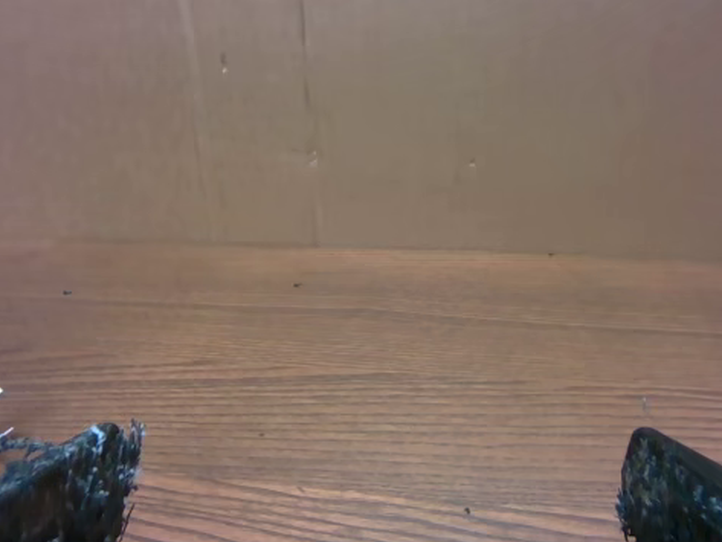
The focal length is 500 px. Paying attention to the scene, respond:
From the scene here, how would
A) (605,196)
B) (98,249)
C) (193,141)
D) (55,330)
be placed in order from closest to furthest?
(55,330) → (605,196) → (193,141) → (98,249)

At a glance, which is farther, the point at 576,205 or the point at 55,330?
the point at 576,205

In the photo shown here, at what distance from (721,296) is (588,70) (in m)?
0.271

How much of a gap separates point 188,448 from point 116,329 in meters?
0.205

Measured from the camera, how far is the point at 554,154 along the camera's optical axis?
56.0 centimetres

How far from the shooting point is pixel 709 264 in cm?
53.2

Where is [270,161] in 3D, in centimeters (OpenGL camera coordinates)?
(-11.1, 13.7, -62.2)

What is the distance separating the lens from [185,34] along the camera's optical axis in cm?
57.8

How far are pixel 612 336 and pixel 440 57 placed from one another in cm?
34.3

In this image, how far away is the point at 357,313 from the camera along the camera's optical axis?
49.2 cm

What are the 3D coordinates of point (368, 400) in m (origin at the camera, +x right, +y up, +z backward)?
(0.006, -0.099, -0.377)

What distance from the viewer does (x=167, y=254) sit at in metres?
0.663

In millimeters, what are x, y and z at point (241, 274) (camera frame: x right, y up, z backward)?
(-140, -4, -594)

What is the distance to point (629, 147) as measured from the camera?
1.777 ft

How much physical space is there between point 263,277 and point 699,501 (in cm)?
53.7

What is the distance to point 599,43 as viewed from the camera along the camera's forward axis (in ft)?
1.658

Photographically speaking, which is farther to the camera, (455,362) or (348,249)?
(348,249)

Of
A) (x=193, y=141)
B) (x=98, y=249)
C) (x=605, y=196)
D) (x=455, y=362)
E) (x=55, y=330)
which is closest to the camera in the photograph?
(x=455, y=362)

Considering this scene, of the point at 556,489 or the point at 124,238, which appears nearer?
the point at 556,489

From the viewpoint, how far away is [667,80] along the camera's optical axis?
0.508 metres

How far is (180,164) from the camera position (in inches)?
25.39

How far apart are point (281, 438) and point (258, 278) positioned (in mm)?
260

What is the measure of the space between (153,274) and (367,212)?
27.1 cm
